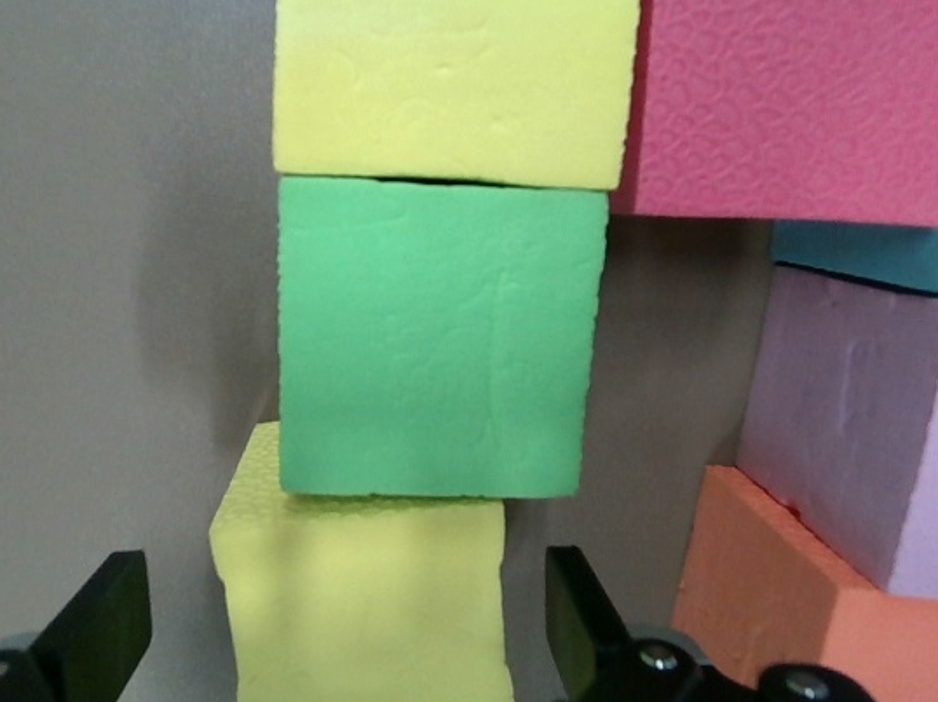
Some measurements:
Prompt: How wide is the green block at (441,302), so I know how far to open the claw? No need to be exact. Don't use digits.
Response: Two inches.

